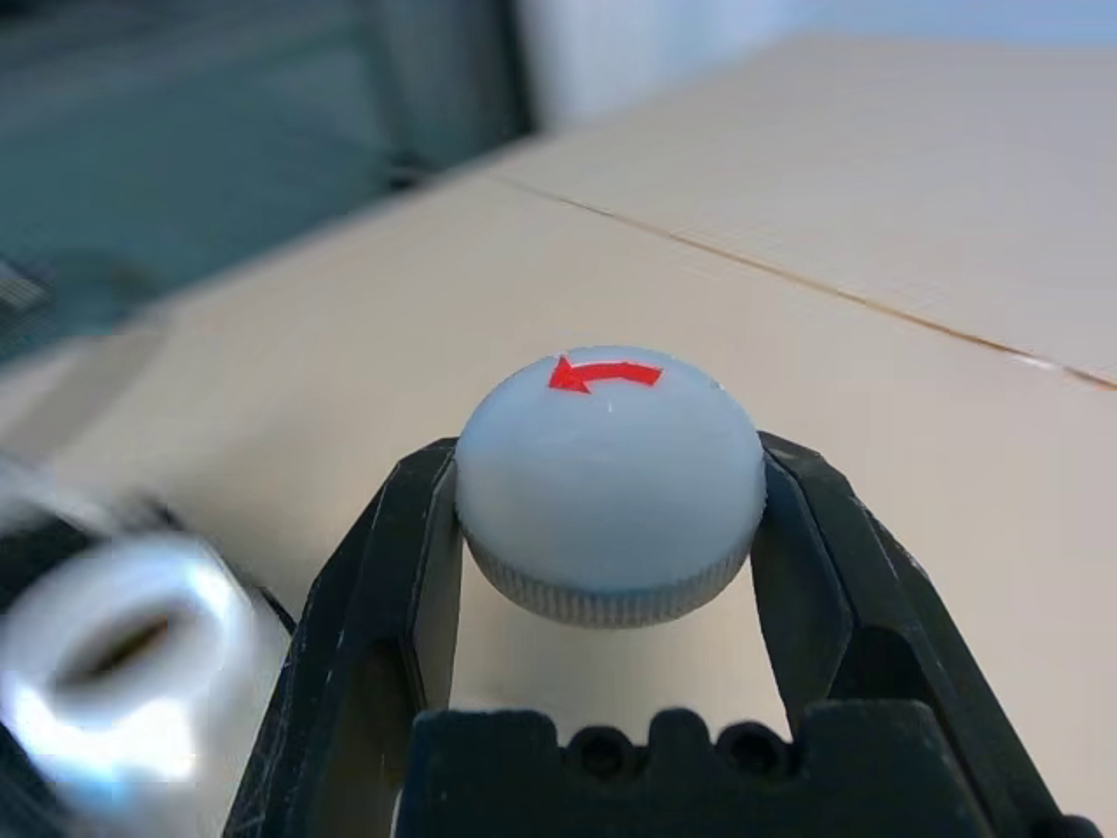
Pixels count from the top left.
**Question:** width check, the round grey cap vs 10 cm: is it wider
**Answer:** no

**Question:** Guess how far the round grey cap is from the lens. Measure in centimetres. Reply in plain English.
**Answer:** 10.9 cm, roughly.

